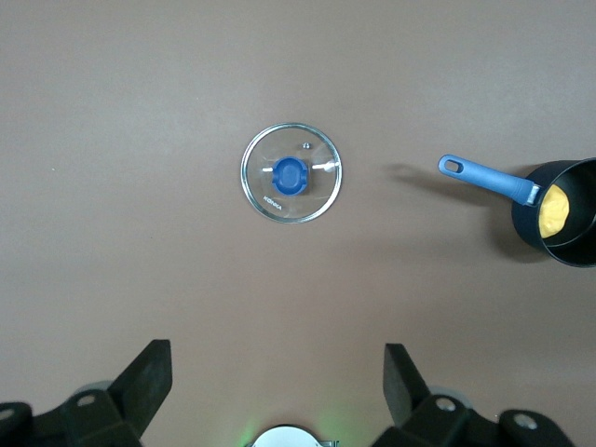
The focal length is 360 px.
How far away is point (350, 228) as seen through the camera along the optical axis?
2.114 feet

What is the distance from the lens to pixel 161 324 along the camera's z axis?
685 mm

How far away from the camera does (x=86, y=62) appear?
0.59 metres

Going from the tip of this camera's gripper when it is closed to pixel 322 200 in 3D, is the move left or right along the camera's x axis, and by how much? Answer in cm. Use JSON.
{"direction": "right", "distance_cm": 4.8}

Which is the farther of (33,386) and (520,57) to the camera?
(33,386)

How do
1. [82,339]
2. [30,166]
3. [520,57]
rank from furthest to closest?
[82,339] → [30,166] → [520,57]

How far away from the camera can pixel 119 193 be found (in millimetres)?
637

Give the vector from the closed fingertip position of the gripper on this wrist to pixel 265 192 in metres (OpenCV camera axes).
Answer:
(-0.051, -0.124, 0.468)

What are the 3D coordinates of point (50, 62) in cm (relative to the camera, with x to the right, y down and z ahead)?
(-41.6, -27.4, 59.5)

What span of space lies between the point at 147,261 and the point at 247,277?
185 millimetres

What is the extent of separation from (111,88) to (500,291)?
77.6 cm

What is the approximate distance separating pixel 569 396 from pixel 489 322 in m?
0.23

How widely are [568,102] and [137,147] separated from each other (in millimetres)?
734

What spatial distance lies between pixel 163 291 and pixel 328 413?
1.323ft

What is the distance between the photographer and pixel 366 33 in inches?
22.90

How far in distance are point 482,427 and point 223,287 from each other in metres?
0.60

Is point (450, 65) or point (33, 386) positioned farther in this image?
point (33, 386)

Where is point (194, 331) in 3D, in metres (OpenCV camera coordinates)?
(-0.204, 0.199, 0.687)

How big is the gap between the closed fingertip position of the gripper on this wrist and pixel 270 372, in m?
0.58

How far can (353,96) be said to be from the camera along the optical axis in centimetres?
60.1

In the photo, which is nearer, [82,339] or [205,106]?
[205,106]

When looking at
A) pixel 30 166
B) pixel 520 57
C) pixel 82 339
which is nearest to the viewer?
pixel 520 57

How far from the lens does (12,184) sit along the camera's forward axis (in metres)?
0.64

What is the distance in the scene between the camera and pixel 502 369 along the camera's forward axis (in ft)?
2.27

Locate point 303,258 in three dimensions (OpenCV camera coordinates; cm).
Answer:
(0.4, 5.6, 65.6)

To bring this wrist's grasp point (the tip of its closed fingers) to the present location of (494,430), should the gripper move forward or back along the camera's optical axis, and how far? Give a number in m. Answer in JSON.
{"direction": "back", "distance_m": 0.064}

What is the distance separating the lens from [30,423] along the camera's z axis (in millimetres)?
99
